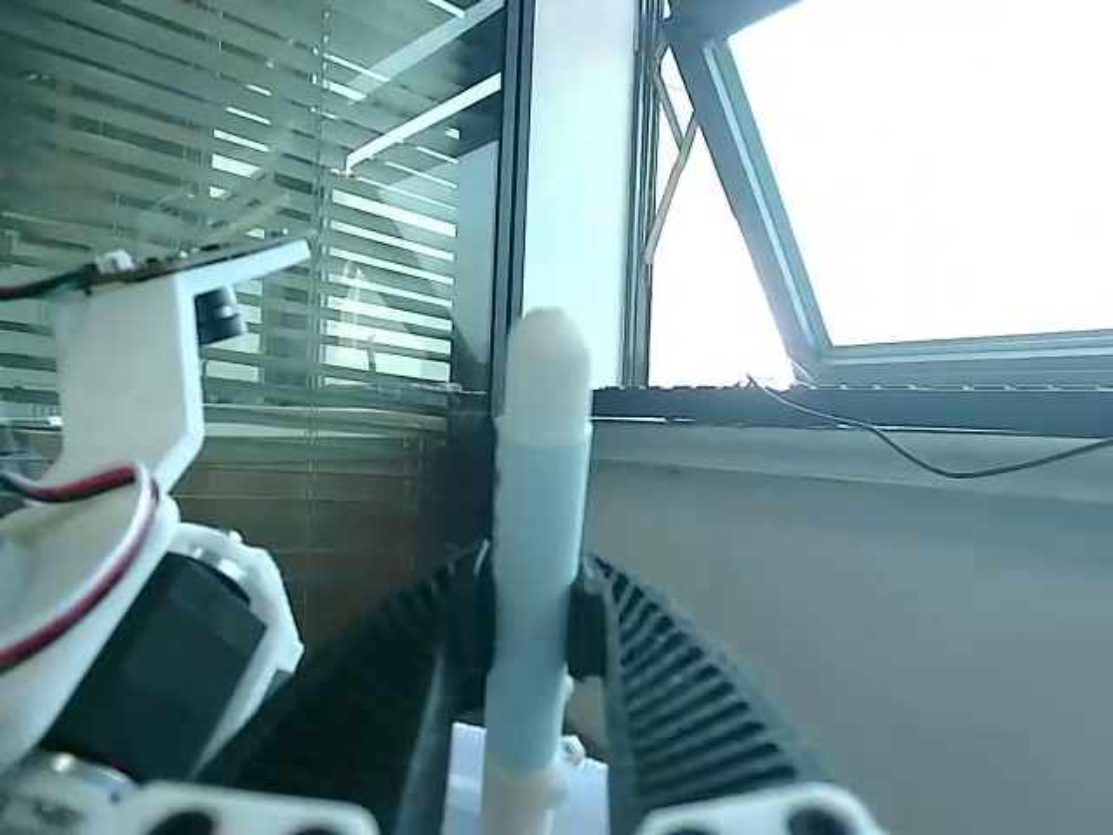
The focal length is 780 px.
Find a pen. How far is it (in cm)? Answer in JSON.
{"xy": [531, 576], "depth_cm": 12.1}
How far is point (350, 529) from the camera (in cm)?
67.6
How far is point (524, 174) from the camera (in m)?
0.740
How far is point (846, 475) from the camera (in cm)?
46.9
